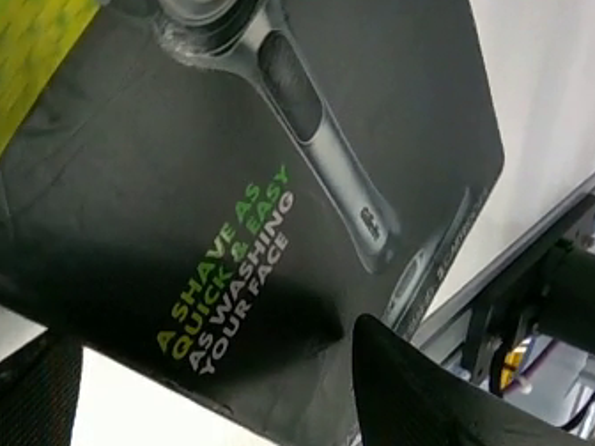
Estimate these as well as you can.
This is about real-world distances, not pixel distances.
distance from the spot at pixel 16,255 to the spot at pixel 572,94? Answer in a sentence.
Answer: Going straight from the spot at pixel 16,255 to the spot at pixel 572,94 covers 41 centimeters.
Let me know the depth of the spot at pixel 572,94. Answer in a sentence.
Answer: The distance between the lens and the spot at pixel 572,94 is 43 centimeters.
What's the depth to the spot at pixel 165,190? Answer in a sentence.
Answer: Measured from the camera, the spot at pixel 165,190 is 9 centimeters away.
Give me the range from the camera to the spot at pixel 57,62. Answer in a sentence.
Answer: Along the camera's viewing axis, the spot at pixel 57,62 is 7 centimeters out.
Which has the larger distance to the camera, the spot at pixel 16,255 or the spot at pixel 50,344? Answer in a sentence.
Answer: As for the spot at pixel 16,255 and the spot at pixel 50,344, the farther away is the spot at pixel 50,344.
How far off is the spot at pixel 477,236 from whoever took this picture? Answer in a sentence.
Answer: The picture puts the spot at pixel 477,236 at a depth of 38 centimeters.
